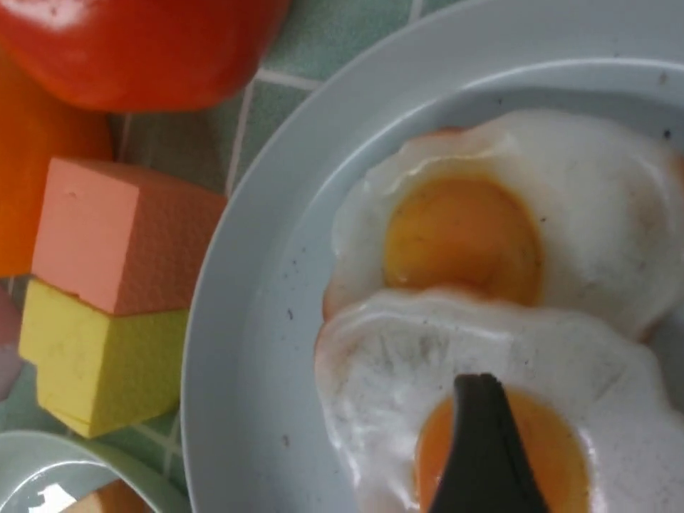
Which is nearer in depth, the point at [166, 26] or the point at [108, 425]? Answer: The point at [166, 26].
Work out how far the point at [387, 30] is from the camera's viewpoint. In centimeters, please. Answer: 17.0 centimetres.
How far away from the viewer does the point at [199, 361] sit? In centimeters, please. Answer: 18.1 centimetres.
